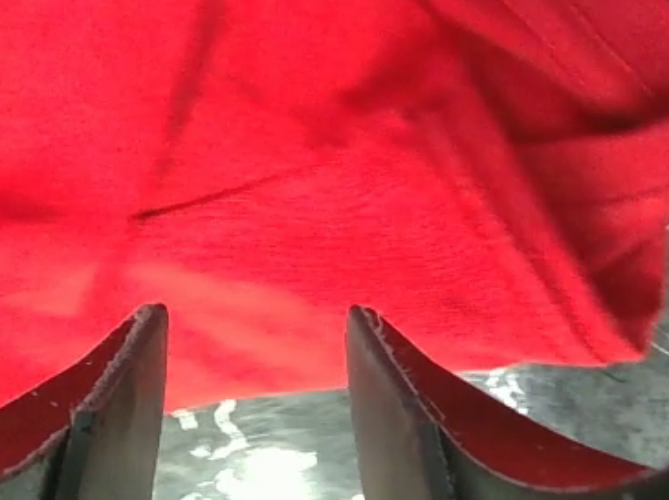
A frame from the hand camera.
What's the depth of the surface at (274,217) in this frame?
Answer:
18 centimeters.
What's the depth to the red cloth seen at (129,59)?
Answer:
17 centimeters.
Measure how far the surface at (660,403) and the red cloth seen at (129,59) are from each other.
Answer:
18 centimeters.
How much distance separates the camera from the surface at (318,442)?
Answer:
24 centimeters.
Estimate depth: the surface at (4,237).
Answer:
18 centimeters.
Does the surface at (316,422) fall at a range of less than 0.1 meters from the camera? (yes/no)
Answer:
No.
